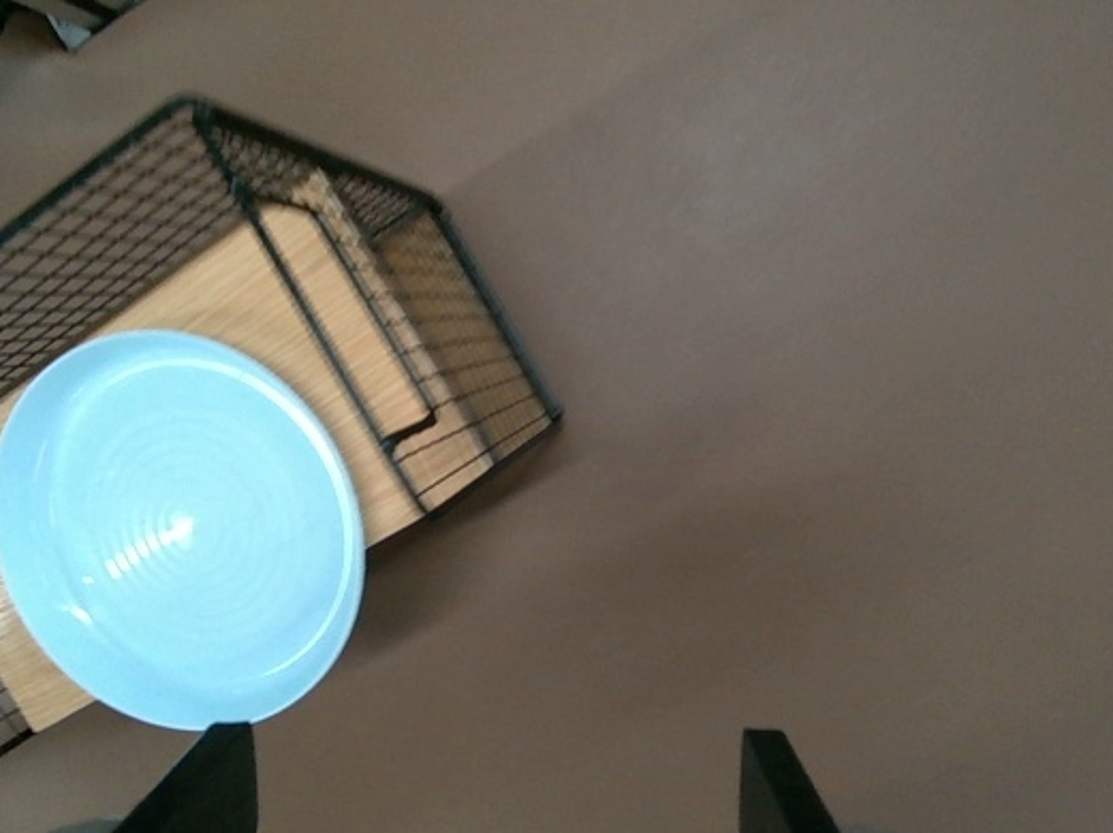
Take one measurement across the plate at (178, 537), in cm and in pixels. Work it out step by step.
Actual size ~ 18.6 cm
Edge pixels: (176, 334), (176, 727)
Size in pixels = 727 - 334 = 393 px
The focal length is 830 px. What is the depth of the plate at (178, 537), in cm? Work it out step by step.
Depth = focal length * actual size / size in pixels = 830 * 18.6 / 393 = 39.3 cm
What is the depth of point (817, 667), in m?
0.509
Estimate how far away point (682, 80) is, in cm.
47.0
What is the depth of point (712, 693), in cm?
52.4
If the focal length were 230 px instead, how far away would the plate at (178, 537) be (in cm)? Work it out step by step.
Depth = focal length * actual size / size in pixels = 230 * 18.6 / 393 = 10.9 cm
